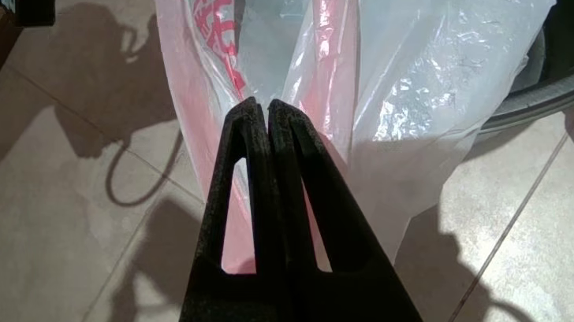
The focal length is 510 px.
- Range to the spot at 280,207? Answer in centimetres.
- 9.7 centimetres.
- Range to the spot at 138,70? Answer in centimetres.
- 56.0 centimetres.
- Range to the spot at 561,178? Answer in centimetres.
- 44.2 centimetres.
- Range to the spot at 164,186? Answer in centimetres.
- 53.5 centimetres.
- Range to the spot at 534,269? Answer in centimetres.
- 43.8 centimetres.
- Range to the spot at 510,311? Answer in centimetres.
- 43.9 centimetres.
